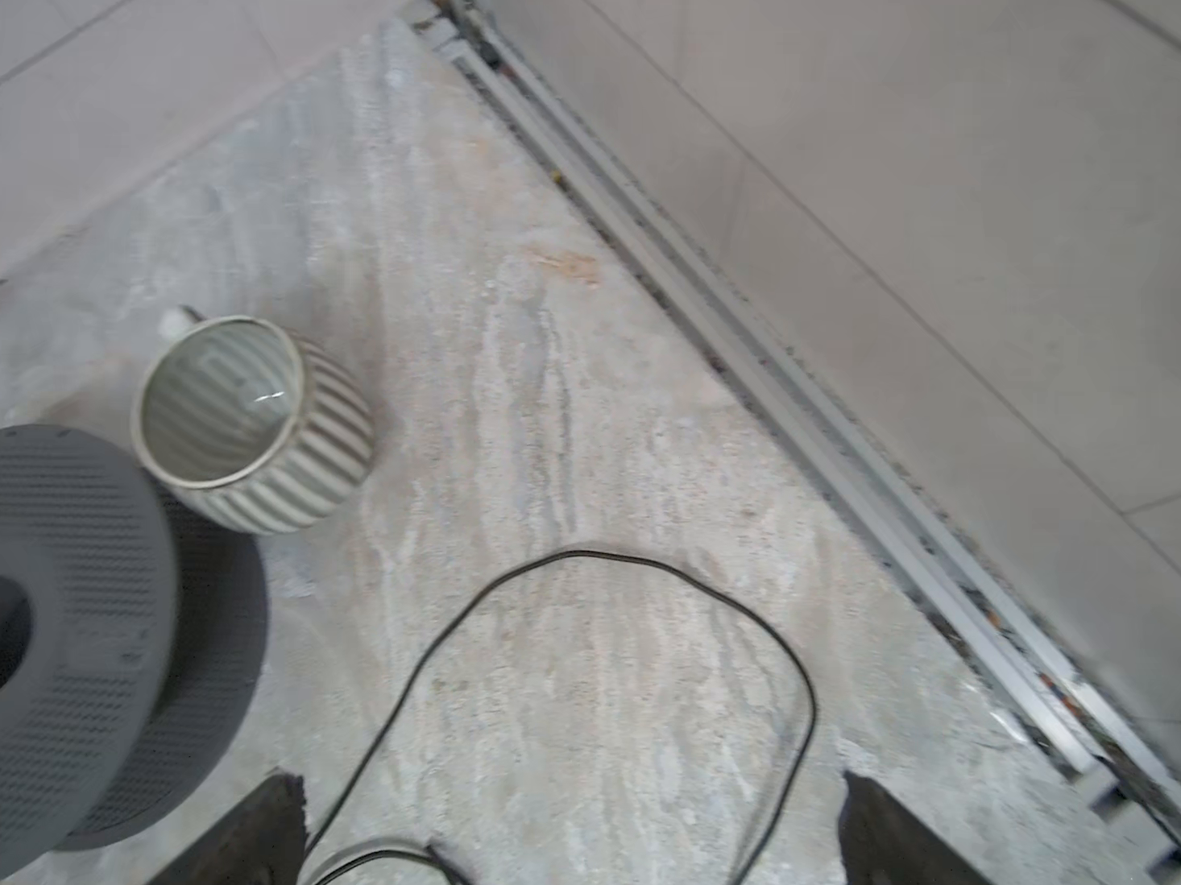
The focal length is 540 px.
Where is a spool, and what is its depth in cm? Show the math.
Position in the image: (72, 565)
Endpoints: (44, 425), (44, 853)
Size in pixels = 853 - 425 = 428 px
True size ≈ 18.7 cm
Depth = focal length * true size / size in pixels = 540 * 18.7 / 428 = 23.6 cm
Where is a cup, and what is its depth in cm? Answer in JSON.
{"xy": [289, 447], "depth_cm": 24.9}
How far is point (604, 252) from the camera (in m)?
0.34
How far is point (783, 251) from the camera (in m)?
0.31
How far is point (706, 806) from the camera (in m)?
0.26
